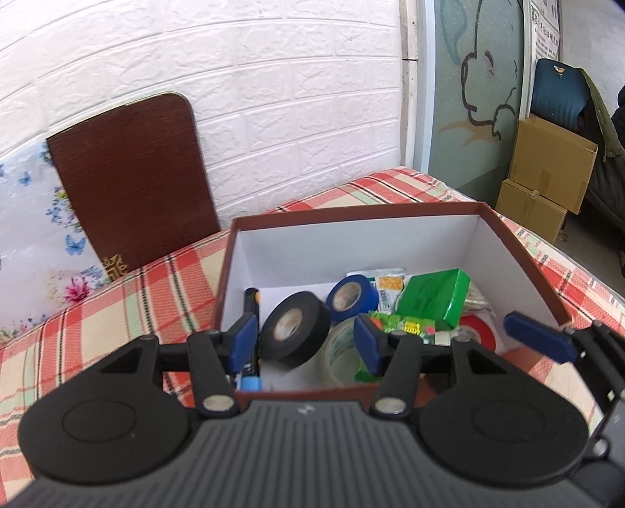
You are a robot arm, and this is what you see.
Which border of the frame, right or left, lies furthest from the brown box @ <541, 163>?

left

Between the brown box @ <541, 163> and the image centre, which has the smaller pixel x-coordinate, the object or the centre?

the centre

